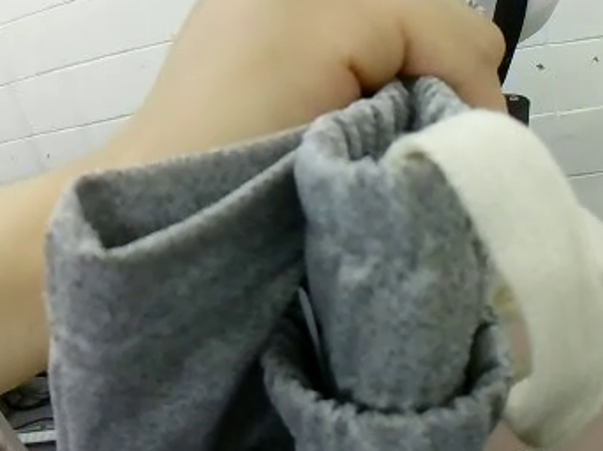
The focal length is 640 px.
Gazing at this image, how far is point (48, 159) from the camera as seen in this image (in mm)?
1937

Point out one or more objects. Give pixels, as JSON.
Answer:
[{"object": "grey cloth", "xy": [379, 340]}, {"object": "fist", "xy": [318, 22]}, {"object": "white drawstring", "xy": [540, 268]}]

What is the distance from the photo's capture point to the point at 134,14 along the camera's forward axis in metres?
1.708

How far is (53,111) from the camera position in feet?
6.131

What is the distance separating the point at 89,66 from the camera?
1.788 m

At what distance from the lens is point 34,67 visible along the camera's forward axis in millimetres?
1823

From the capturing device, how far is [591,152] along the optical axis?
163.1cm
